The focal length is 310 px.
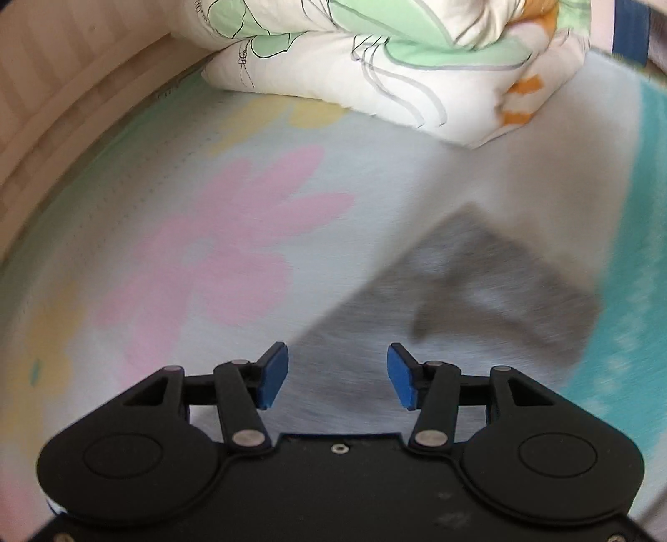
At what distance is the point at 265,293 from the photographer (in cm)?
25.5

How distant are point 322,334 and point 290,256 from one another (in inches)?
3.15

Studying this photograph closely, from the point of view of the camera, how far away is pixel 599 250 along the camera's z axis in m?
0.20

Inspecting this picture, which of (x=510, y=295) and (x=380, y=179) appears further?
(x=380, y=179)

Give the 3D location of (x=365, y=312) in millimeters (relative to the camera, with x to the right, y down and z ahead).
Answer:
(17, 24, 229)

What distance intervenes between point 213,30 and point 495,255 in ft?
2.10

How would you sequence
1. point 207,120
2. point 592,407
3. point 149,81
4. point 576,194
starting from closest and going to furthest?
1. point 592,407
2. point 576,194
3. point 207,120
4. point 149,81

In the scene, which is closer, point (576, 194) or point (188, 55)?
point (576, 194)

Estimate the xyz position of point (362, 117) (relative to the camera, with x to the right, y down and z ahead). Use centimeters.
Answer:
(2.6, -21.2, 36.6)

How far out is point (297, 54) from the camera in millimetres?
366

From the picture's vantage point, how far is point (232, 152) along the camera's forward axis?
39.0cm

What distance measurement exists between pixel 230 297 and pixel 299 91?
34.5 cm

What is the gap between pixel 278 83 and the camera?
43.1 centimetres

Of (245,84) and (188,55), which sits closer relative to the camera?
(245,84)

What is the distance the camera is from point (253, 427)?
2.37 inches

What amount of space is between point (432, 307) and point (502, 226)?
9.8 centimetres

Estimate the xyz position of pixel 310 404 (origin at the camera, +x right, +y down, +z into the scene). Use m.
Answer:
(-0.022, 0.085, 0.200)

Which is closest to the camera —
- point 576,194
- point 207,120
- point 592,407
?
point 592,407

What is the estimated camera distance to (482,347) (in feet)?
0.64

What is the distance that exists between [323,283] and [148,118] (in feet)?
2.67

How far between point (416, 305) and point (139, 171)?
559 mm

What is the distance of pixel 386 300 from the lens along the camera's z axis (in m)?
0.23

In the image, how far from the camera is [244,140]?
400 mm
